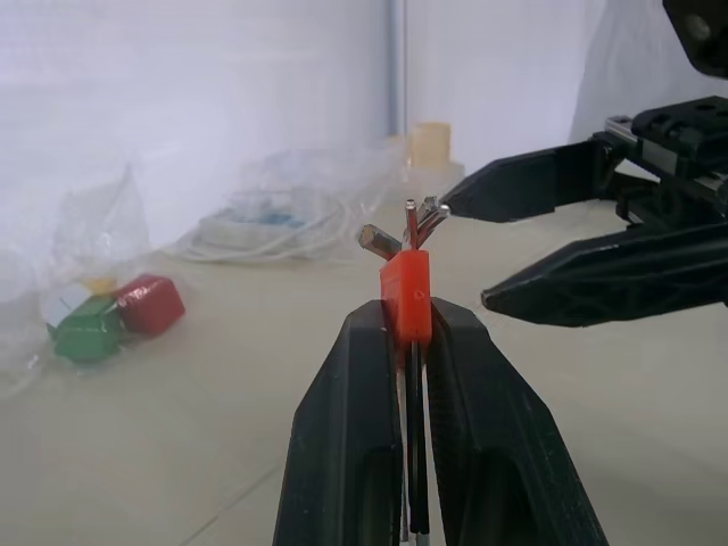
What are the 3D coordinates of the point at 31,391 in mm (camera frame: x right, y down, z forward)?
(-259, 90, 341)

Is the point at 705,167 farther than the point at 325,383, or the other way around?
the point at 705,167

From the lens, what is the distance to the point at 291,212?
58.0 cm

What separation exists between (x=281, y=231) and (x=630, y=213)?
429 millimetres

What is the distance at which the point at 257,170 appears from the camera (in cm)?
67.7

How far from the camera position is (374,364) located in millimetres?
72

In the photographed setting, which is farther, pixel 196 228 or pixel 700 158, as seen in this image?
pixel 196 228

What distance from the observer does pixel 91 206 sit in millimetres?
469

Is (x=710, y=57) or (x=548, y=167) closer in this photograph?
(x=710, y=57)

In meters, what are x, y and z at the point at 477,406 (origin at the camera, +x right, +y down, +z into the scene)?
(0.016, 0.019, 0.063)

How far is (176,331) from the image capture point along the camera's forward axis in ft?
1.35

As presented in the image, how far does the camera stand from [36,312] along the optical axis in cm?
41.5

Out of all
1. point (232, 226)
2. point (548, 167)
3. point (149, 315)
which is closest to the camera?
point (548, 167)

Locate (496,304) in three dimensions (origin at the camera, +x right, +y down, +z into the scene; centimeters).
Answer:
(3.9, 0.9, 13.3)

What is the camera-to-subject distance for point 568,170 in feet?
0.61

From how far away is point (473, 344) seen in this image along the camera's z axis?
0.247ft

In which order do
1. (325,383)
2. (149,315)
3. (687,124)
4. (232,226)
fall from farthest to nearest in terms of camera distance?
1. (232,226)
2. (149,315)
3. (687,124)
4. (325,383)

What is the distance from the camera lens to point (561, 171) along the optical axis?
185 mm

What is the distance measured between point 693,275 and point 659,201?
5.0 centimetres

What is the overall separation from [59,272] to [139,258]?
0.08m

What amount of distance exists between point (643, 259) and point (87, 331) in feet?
1.31

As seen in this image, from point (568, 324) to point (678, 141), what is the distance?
7.2 cm

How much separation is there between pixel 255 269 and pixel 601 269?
0.44 metres
